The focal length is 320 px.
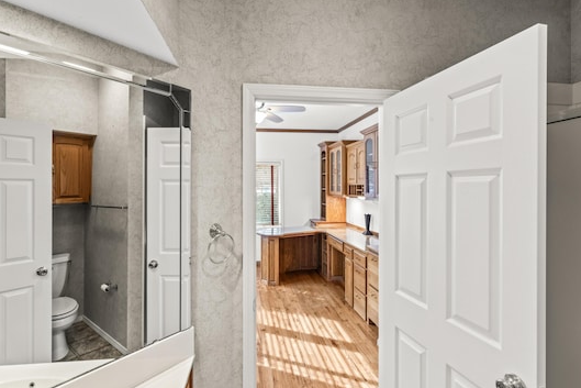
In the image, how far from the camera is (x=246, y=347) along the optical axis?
5.25 feet

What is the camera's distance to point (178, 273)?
1435 mm

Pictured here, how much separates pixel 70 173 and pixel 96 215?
0.17 m

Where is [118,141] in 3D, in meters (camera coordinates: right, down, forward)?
(-0.63, -0.19, 1.15)

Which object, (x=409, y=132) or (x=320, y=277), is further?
(x=320, y=277)

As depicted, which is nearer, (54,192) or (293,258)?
(54,192)

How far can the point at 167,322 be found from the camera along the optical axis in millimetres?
1388

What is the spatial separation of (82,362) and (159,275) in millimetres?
392

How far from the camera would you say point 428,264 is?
1.41 meters

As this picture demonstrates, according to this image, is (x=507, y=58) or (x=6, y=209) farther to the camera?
(x=507, y=58)

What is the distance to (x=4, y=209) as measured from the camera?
859mm

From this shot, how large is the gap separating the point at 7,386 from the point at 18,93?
824mm

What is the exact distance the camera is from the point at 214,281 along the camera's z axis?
5.16ft

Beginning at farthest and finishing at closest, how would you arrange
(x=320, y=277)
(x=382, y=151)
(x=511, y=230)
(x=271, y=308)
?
(x=320, y=277) → (x=271, y=308) → (x=382, y=151) → (x=511, y=230)

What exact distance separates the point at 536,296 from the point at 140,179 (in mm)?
1372

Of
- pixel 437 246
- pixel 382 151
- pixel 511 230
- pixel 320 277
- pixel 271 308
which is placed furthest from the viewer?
pixel 320 277

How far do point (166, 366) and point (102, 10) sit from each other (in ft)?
4.52

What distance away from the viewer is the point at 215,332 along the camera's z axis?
157 cm

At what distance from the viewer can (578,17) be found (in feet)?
6.04

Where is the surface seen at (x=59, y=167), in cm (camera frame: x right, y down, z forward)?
(-72, -8, 98)

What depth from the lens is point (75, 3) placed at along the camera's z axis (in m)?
0.94

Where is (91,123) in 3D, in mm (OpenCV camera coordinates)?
(-674, -238, 1061)

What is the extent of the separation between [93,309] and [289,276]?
4.65m
